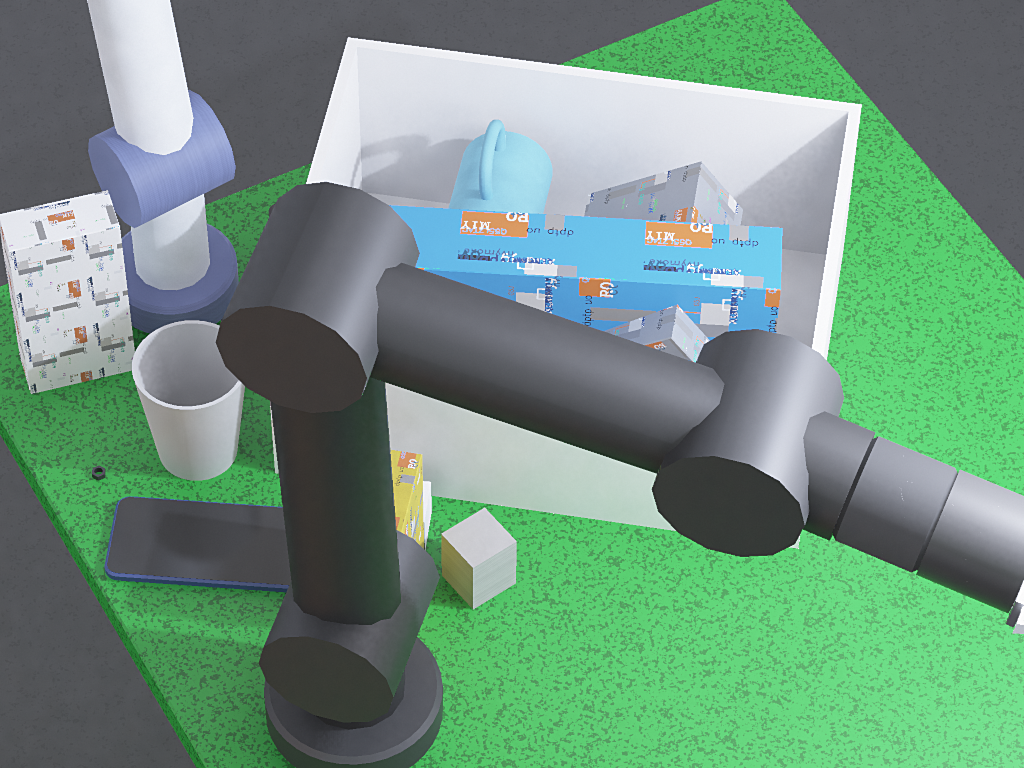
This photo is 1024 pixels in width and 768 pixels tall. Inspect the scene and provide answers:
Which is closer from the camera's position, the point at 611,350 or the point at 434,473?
the point at 611,350

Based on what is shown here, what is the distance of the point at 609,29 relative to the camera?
153.32 inches

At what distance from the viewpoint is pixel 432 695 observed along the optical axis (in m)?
2.466

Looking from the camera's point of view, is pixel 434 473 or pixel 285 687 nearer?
pixel 285 687

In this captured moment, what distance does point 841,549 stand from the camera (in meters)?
2.593

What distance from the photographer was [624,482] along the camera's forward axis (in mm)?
2568

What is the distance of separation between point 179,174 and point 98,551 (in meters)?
0.288

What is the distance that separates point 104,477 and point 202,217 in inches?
8.46

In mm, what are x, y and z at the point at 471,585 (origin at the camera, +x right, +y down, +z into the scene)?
(-30, 147, 2535)

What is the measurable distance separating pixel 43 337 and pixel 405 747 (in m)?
0.448

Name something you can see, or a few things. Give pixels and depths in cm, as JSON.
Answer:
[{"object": "cup", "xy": [189, 399], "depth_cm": 264.6}, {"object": "phone", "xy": [199, 544], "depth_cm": 258.1}]

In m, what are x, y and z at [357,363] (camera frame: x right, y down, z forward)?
(-0.093, -0.012, 2.094)

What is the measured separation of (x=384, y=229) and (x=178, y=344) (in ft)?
1.669

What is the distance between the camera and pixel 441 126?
8.973 ft

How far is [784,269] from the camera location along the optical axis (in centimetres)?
276.3

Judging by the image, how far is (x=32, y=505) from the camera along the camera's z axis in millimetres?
3467

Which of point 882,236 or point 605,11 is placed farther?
point 605,11

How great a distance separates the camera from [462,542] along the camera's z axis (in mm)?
2530
